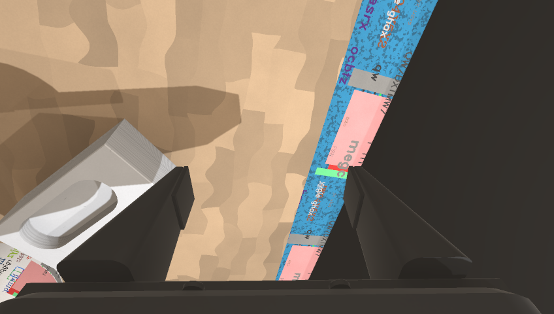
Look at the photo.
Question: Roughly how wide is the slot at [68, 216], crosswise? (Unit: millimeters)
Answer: approximately 26 millimetres

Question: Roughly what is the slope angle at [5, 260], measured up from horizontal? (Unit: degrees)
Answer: approximately 87°

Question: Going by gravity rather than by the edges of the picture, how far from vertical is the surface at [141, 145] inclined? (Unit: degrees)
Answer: approximately 0°

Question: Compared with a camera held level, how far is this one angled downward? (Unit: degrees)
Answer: approximately 59°

